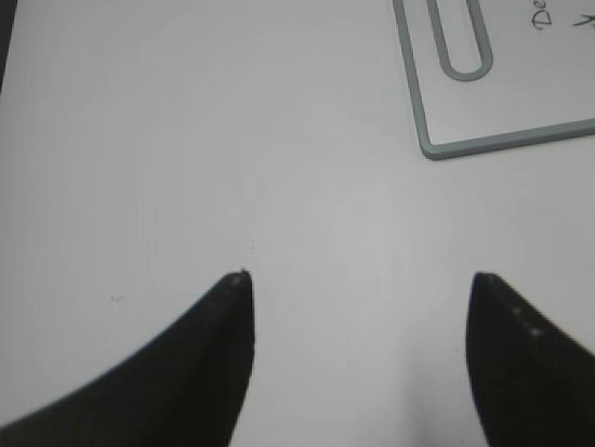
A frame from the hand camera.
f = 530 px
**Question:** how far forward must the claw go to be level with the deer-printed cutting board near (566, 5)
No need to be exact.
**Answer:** Moving straight along its axis, the tool tip reaches the level of the deer-printed cutting board after 334 mm.

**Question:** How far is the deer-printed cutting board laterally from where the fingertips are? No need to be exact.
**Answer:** The lateral move that lines the hand up with the deer-printed cutting board is 165 mm to the right.

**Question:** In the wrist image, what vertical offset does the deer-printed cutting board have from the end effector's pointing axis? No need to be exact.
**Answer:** Looking through the wrist camera, the vertical separation between the gripper's forward line and the deer-printed cutting board is 47 mm up.

